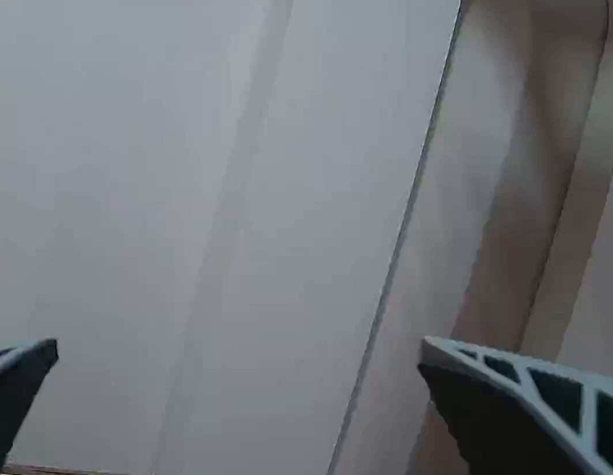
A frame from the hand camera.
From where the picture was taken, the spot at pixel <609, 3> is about 206.1 cm away.
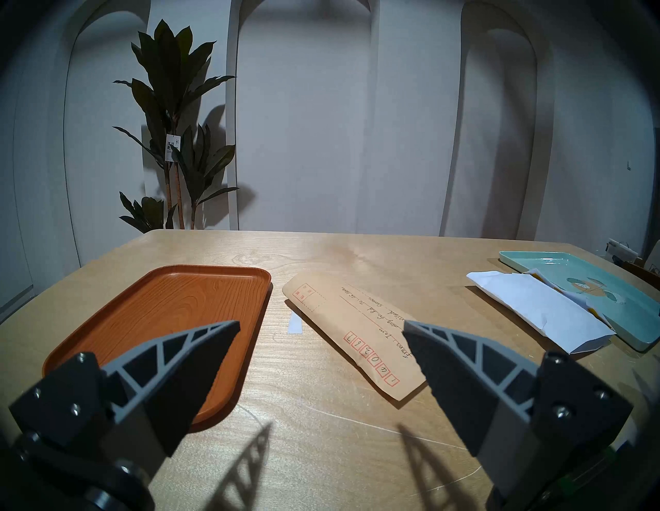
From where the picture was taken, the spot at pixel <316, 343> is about 23.3 cm away.
